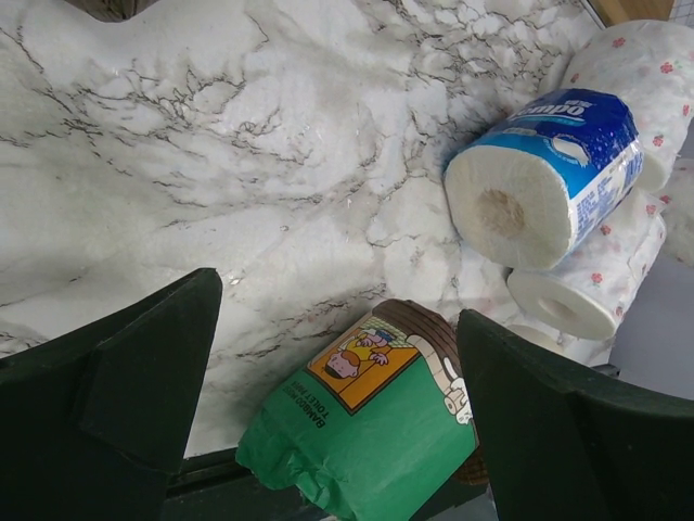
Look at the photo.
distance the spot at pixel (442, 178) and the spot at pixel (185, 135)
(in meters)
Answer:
0.203 m.
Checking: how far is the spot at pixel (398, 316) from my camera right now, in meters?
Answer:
0.272 m.
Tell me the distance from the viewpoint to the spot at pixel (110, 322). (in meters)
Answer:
0.102 m.
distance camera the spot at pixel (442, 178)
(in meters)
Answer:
0.342 m.
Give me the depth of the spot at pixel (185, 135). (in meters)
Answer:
0.215 m.
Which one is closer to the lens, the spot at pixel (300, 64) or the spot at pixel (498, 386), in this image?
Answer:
The spot at pixel (498, 386).
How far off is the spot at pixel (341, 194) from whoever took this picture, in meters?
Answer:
0.284 m.
